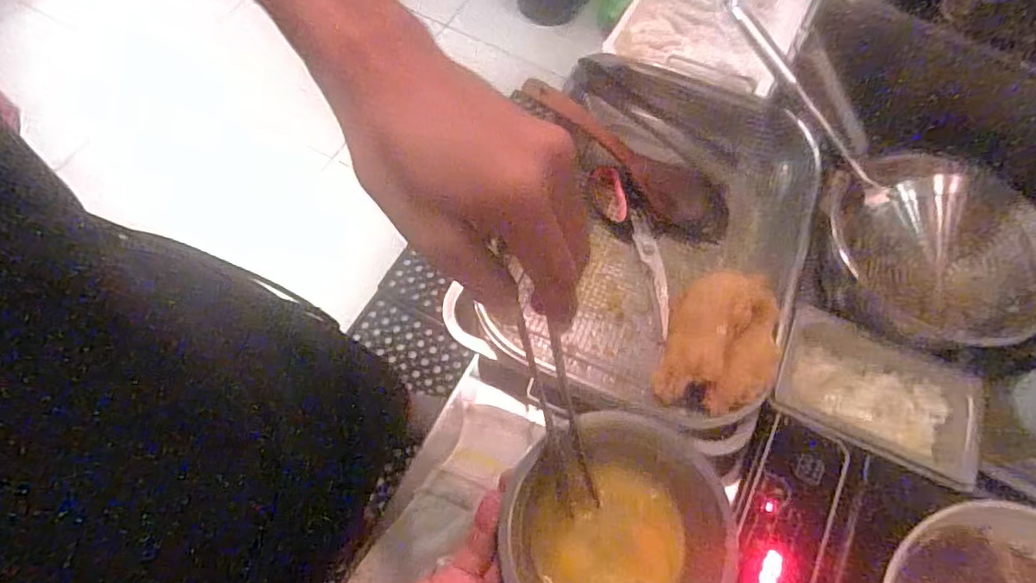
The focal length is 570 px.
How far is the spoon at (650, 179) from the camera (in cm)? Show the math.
Edge pixels: (515, 95), (726, 222)
True size parallel to the image plane ~ 27.4 cm
Apparent size = sqrt((726 - 515)**2 + (222 - 95)**2) = 246 px
Distance from the camera = focal length * true size / apparent size = 570 * 27.4 / 246 = 63.5 cm
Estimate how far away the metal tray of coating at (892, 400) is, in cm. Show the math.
Edge pixels: (782, 355), (980, 440)
True size parallel to the image plane ~ 19.0 cm
Apparent size = sqrt((980 - 782)**2 + (440 - 355)**2) = 215 px
Distance from the camera = focal length * true size / apparent size = 570 * 19.0 / 215 = 50.4 cm
